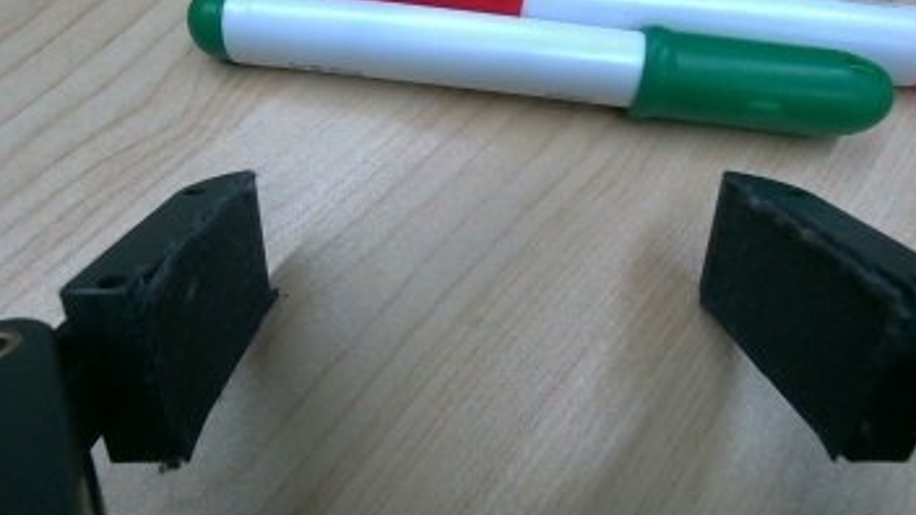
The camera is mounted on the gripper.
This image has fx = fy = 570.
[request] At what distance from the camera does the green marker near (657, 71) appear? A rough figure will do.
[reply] I'd say 0.10 m.
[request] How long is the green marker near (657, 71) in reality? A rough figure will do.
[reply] Roughly 0.13 m.
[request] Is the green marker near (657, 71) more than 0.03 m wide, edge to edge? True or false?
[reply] false
